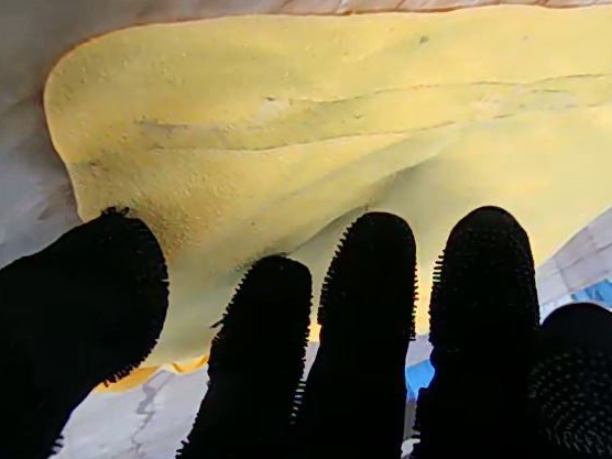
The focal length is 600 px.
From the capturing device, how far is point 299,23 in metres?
0.083

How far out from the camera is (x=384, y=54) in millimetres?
94

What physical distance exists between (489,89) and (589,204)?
98 mm

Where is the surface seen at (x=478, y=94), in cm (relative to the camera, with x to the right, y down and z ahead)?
(3.2, -2.5, 11.3)

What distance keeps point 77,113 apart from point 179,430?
237 mm

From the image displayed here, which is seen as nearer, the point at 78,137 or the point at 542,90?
the point at 78,137

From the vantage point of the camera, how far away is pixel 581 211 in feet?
0.633

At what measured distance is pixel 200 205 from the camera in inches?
4.31

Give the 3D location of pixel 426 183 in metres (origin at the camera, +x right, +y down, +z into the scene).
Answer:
(0.027, -0.010, 0.136)

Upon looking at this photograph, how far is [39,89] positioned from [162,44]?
0.67 inches

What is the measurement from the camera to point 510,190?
0.156 metres

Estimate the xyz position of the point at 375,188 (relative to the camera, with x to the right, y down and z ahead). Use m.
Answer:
(0.015, -0.008, 0.129)

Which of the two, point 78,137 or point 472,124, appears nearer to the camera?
point 78,137

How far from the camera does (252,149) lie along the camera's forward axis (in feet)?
0.335

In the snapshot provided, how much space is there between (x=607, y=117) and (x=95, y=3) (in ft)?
0.389

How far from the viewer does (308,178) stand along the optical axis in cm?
11.5

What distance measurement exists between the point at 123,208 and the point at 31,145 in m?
0.019

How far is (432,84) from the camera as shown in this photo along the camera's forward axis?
10.5 centimetres

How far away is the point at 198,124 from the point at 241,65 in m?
0.012

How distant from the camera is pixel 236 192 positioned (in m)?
0.110
